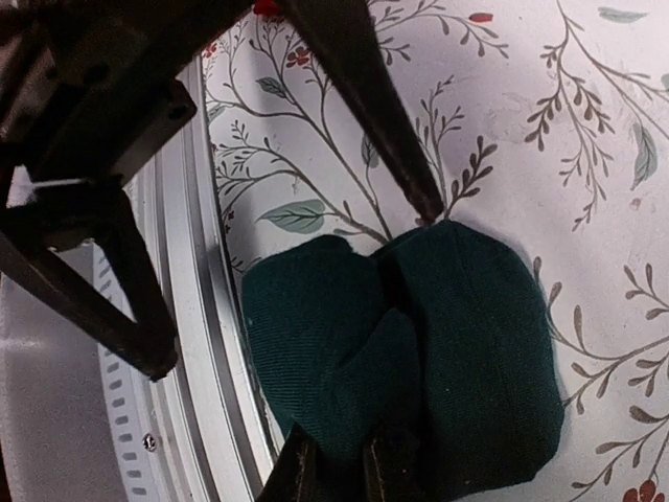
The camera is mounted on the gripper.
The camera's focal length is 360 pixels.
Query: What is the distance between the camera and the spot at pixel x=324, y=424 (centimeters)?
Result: From where the picture was taken, the spot at pixel x=324, y=424 is about 7.5 cm away.
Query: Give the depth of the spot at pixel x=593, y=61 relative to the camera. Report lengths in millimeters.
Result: From where the picture was taken, the spot at pixel x=593, y=61 is about 102 mm away.
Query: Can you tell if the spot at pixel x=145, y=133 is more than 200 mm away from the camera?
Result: no
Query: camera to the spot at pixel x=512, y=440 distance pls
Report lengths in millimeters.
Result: The camera sees the spot at pixel x=512, y=440 at a depth of 75 mm.
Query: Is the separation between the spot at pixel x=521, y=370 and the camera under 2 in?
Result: no
